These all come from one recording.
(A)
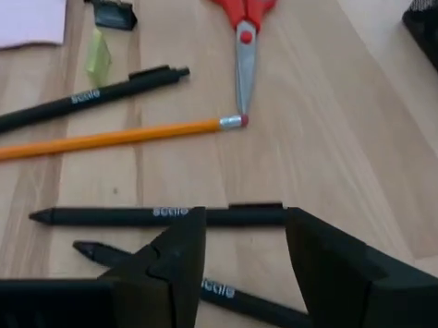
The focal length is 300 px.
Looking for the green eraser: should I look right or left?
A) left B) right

A

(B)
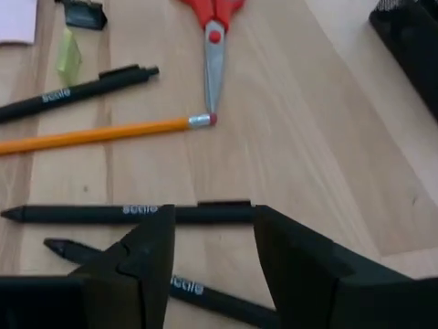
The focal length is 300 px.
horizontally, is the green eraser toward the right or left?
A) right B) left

B

